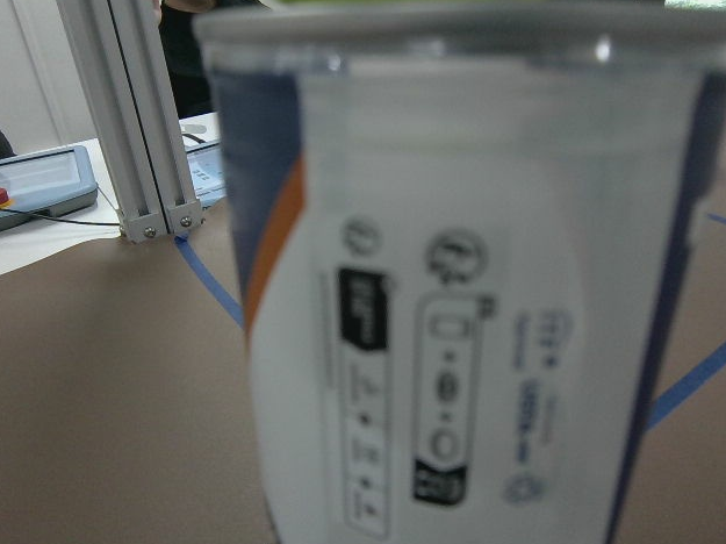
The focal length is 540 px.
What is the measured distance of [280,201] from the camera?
0.087m

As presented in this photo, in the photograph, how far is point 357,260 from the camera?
0.083 m

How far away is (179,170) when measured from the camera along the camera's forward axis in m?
0.466

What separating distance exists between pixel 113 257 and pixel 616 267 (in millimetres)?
431

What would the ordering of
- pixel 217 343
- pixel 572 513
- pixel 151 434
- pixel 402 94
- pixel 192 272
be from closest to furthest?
pixel 402 94
pixel 572 513
pixel 151 434
pixel 217 343
pixel 192 272

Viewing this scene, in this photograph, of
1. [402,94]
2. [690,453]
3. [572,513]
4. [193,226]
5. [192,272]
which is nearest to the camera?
[402,94]

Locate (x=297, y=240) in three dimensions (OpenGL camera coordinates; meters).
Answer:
(-0.010, 0.005, -0.087)

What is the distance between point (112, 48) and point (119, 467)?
301 millimetres

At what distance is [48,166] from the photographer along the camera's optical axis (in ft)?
2.812

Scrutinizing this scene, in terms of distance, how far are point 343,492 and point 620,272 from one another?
70mm

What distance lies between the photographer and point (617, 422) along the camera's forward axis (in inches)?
4.26

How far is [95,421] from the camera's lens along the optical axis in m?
0.308

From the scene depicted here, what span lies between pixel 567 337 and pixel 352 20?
6.2cm

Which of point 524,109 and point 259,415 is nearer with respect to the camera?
point 524,109

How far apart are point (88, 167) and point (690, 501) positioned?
2.860 feet

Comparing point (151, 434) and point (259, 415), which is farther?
point (151, 434)

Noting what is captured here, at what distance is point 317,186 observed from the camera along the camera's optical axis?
83 millimetres

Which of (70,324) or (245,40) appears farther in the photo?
(70,324)

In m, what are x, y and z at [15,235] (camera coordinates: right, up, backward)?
(-0.472, 0.050, -0.732)

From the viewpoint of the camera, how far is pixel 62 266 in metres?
0.450

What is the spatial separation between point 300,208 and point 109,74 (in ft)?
1.302

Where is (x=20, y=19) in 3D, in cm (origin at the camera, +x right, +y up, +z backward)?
(-119.4, 88.1, -187.2)

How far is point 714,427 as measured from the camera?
28.5 centimetres
